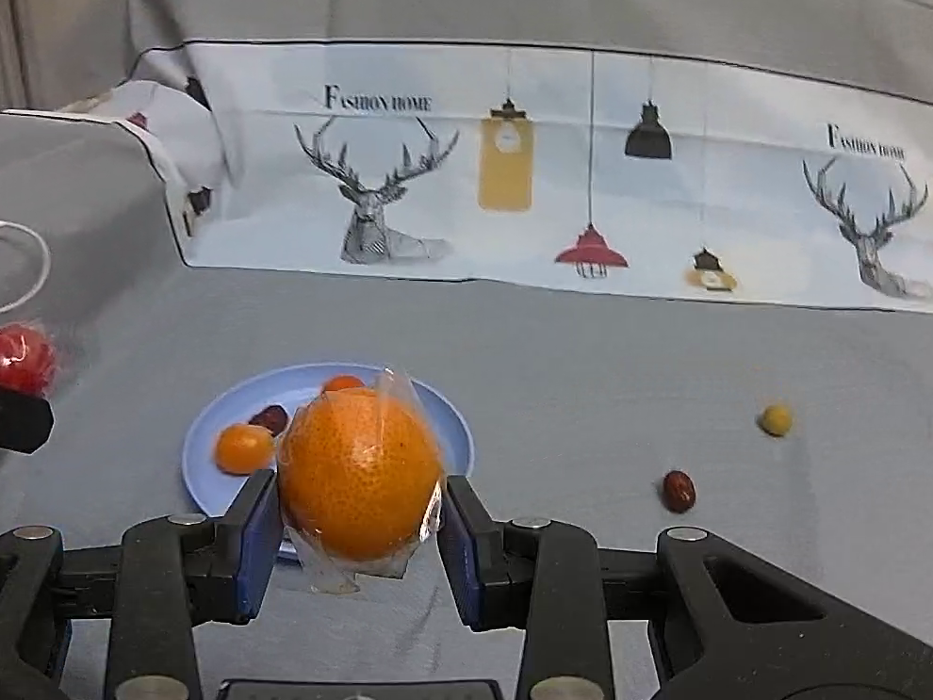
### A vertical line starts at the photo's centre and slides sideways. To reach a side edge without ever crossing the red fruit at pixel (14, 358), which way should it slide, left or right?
right

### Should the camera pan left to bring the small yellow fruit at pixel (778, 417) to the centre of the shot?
no

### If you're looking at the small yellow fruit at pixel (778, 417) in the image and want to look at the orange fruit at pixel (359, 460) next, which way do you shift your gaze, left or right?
left

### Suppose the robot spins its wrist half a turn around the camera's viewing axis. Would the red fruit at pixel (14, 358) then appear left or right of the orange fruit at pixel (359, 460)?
right

